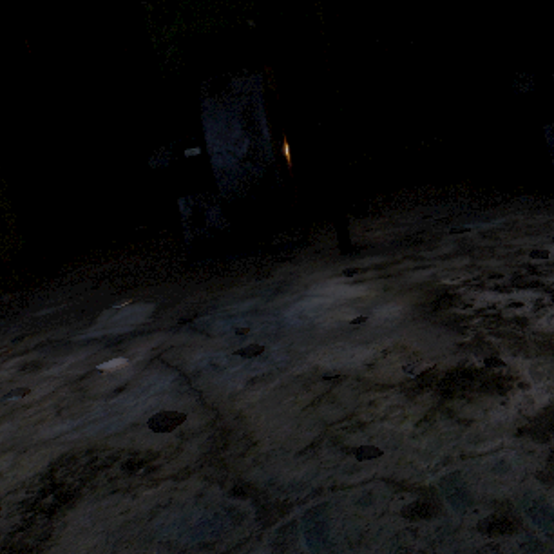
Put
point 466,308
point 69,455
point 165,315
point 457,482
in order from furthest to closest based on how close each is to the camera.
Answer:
point 165,315
point 466,308
point 69,455
point 457,482

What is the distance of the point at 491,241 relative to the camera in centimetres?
477

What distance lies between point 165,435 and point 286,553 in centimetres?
114

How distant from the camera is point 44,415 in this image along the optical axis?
3.56m

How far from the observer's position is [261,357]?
3.60 m

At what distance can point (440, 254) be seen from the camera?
476cm

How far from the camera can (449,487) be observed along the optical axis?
6.82ft

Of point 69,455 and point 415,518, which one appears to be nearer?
point 415,518

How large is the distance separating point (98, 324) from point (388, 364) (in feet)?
9.45

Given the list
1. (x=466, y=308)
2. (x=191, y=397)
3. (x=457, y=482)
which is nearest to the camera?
(x=457, y=482)

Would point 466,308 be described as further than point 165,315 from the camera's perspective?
No

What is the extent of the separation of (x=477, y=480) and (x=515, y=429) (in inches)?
13.3

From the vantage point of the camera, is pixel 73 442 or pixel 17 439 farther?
pixel 17 439

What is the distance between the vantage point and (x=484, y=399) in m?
2.55

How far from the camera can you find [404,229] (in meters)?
5.89

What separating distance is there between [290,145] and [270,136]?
150 cm

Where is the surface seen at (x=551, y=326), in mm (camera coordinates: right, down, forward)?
(1495, 265, 3045)

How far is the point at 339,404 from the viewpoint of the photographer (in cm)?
283

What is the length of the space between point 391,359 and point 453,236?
2431 millimetres

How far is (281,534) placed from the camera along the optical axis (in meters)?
2.09

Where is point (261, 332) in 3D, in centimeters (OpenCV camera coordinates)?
(-9, 36, 401)

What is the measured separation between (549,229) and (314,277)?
205cm

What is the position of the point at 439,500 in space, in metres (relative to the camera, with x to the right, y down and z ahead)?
(0.57, 0.77, 2.03)
